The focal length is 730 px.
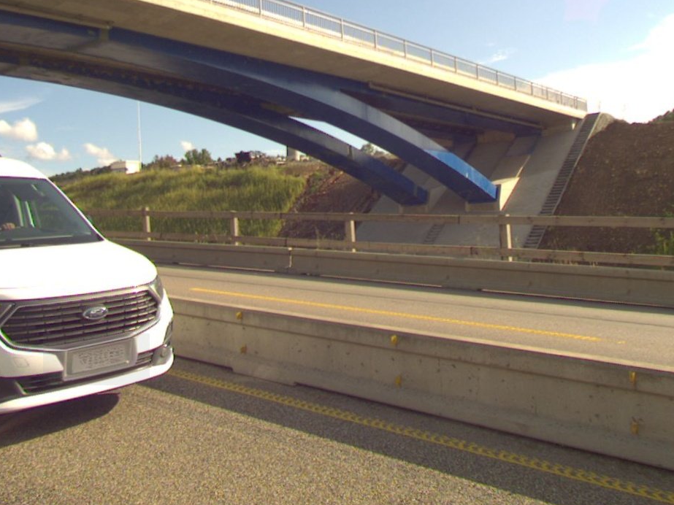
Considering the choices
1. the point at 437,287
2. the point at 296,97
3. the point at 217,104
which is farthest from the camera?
the point at 217,104

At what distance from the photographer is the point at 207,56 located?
2697 centimetres

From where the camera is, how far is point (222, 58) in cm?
2757

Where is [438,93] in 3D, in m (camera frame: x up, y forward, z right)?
(8.28, 38.70, 5.44)

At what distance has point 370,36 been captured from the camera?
103 feet

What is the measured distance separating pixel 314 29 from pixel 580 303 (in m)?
20.3

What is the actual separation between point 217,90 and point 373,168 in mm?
13783

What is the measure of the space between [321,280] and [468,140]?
44.2m

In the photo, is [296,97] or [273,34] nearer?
[273,34]

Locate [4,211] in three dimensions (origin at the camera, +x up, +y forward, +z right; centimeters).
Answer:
(36, 640, -298)

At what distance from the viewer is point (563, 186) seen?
46204mm

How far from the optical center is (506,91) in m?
42.0

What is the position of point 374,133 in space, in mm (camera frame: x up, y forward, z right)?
(5928, 36994, 1912)

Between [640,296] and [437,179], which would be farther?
[437,179]

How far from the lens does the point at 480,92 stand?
39402mm

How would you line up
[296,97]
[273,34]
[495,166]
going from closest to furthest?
[273,34]
[296,97]
[495,166]

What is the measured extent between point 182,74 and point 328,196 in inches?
1201

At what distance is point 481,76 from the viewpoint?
40.0 meters

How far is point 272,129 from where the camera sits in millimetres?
37571

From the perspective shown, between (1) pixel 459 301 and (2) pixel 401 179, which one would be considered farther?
(2) pixel 401 179

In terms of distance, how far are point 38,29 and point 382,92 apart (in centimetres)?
1838

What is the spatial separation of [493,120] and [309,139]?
1360 cm

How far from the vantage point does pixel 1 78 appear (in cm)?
3028
